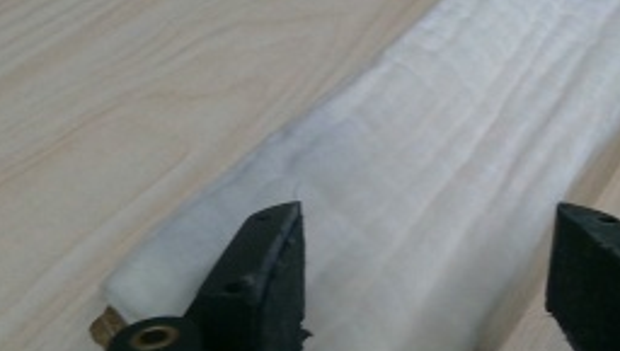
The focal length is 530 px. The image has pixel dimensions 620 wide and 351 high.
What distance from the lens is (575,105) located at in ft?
0.527

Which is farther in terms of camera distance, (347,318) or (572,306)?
(347,318)

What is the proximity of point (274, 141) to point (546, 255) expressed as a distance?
0.081 meters

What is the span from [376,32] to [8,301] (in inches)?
5.11

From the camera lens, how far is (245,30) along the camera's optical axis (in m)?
0.179

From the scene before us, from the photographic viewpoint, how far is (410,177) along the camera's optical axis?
14.5cm

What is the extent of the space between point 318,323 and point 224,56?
99 mm

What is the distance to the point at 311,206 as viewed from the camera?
0.129 m

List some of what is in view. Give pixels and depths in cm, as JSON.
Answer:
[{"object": "cloth", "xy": [475, 163], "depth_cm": 14.8}]

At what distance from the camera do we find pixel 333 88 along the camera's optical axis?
165mm

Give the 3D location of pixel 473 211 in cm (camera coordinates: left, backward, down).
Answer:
(-4.4, -13.8, 1.0)

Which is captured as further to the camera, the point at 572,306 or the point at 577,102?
the point at 577,102

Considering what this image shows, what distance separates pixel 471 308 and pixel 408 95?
0.227 feet

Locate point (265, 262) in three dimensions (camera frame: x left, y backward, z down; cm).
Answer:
(0.6, -7.8, 1.3)

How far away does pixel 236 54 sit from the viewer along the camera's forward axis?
0.570ft

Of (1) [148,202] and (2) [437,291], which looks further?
(1) [148,202]

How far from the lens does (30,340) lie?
12.7 centimetres

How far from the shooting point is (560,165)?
14.8cm
